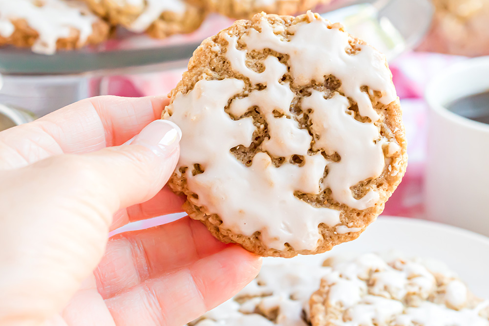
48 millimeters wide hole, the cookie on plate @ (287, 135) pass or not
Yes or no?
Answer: No
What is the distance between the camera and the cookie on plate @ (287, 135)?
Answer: 27.9 centimeters
